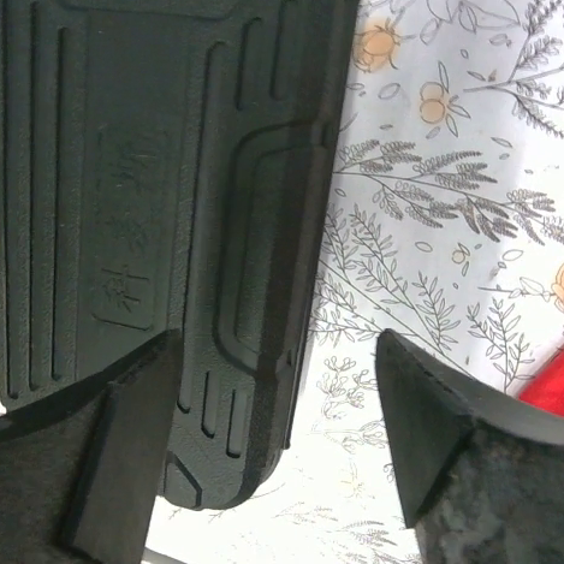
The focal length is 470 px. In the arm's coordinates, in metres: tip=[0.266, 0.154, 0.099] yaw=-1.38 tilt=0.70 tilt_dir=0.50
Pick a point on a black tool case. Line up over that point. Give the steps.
Black tool case: pixel (161, 131)
Where the gripper would land: (303, 308)
Error right in the picture ≈ -0.051 m
Error up in the picture ≈ 0.067 m
Picture right, in the arm's axes = (cos(yaw), sin(yaw)) = (cos(-1.38), sin(-1.38)) = (0.190, -0.982)
Picture up, in the arm's axes = (-sin(yaw), cos(yaw)) = (0.982, 0.190)
Move = error right × picture right + error up × picture up = -0.051 × (0.190, -0.982) + 0.067 × (0.982, 0.190) = (0.056, 0.063) m
New position = tip + move = (0.266, 0.154) + (0.056, 0.063) = (0.322, 0.217) m
Length of the move = √(0.056² + 0.063²) = 0.084 m
Lined up before the move (within 0.02 m)? 0.084 ≥ 0.02, so no
